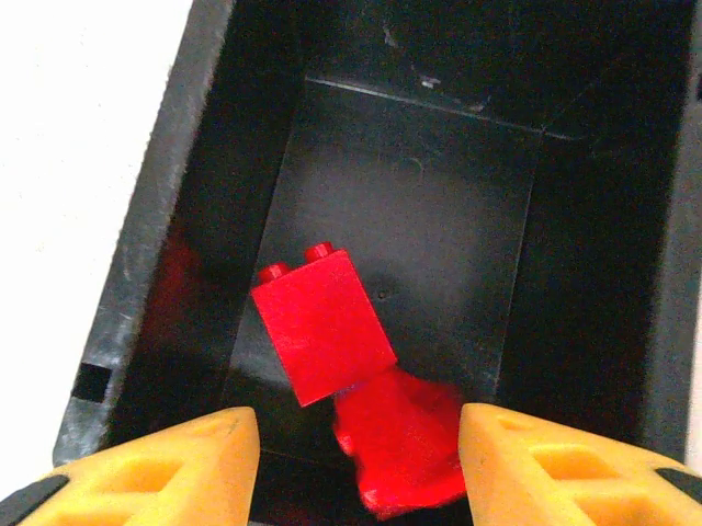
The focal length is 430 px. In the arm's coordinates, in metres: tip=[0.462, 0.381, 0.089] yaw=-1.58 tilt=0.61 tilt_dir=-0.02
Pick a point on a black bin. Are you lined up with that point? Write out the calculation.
Black bin: pixel (417, 186)
Spot straight below the gripper: (357, 409)
Offset right in the picture ≈ 0.025 m
Offset up in the picture ≈ 0.077 m
Picture right, in the arm's axes = (cos(yaw), sin(yaw)) = (cos(-1.58), sin(-1.58)) = (-0.009, -1.000)
Picture up, in the arm's axes = (-sin(yaw), cos(yaw)) = (1.000, -0.009)
Move = offset right × picture right + offset up × picture up = 0.025 × (-0.009, -1.000) + 0.077 × (1.000, -0.009) = (0.077, -0.026) m
Target = tip + move = (0.462, 0.381) + (0.077, -0.026) = (0.539, 0.355) m
Distance to move = √(0.077² + (-0.026)²) = 0.081 m
Lined up (within 0.02 m)? 0.081 ≥ 0.02, so no
